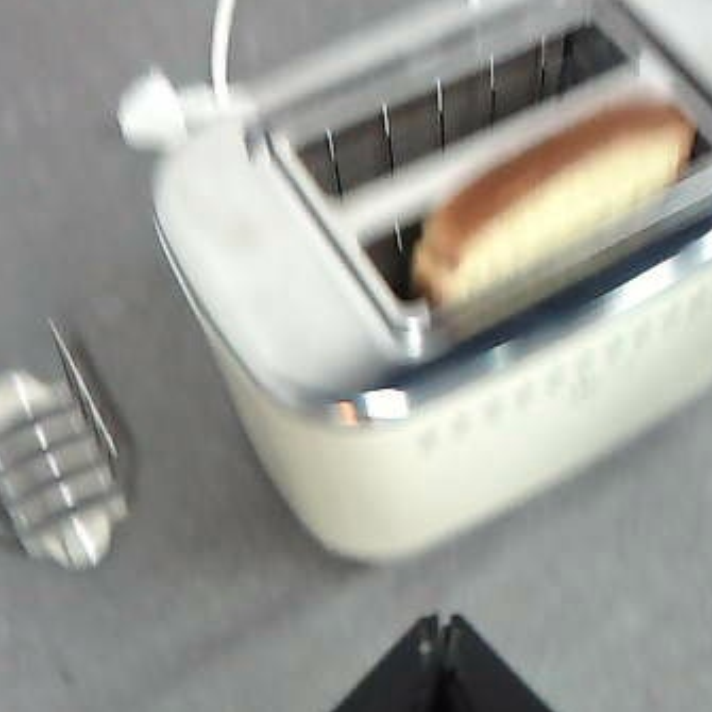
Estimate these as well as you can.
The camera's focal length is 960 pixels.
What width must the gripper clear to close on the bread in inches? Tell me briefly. The width of the bread is 1.5 in.
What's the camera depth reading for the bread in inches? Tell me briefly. The scene depth at the bread is 13.3 in.
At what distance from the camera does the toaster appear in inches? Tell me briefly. The toaster lies at roughly 12.5 in from the camera.
